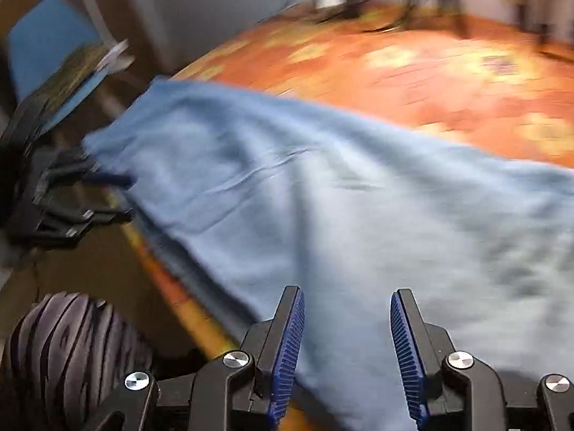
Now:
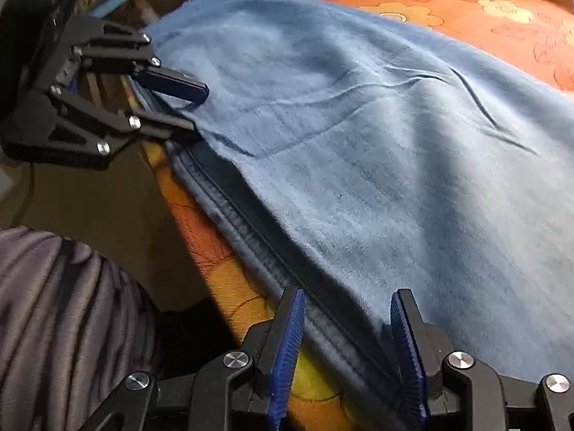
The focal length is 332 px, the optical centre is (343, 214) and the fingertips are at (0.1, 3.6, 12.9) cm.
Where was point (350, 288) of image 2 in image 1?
[254, 304]
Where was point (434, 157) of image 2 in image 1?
[301, 214]
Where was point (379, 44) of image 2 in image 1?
[271, 130]
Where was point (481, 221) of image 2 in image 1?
[329, 252]
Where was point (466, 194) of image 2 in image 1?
[320, 235]
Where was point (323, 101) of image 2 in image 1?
[235, 185]
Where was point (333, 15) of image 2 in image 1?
[241, 108]
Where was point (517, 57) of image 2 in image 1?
[387, 105]
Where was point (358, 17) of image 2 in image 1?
[260, 104]
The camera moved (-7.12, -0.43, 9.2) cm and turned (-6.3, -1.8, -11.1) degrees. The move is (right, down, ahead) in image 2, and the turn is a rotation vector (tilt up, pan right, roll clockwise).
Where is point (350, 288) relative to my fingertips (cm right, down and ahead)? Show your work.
In image 1: (254, 304)
Lens distortion: too large to triangulate
Depth by eye ≈ 12.8 cm
Right of the camera = (x − centre x) × depth / focal length = (350 − 343) × 12.8 / 332 = 0.3 cm
Down from the camera = (y − centre y) × depth / focal length = (288 − 214) × 12.8 / 332 = 2.9 cm
From the fingertips = (right, down, depth) − fingertips = (0.3, 2.9, 12.8) − (0.1, 3.6, 12.9) = (0.2, -0.7, -0.1) cm
Between the fingers? yes
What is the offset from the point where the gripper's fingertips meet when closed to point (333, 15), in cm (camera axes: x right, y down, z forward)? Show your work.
In image 1: (241, 108)
Lens distortion: too large to triangulate
Depth by eye ≈ 26.6 cm
Right of the camera ≈ -1.0 cm
Down from the camera ≈ -18.3 cm
From the fingertips = (right, down, depth) − fingertips = (-1.0, -18.3, 26.6) − (0.1, 3.6, 12.9) = (-1.1, -21.9, 13.7) cm
Between the fingers? no
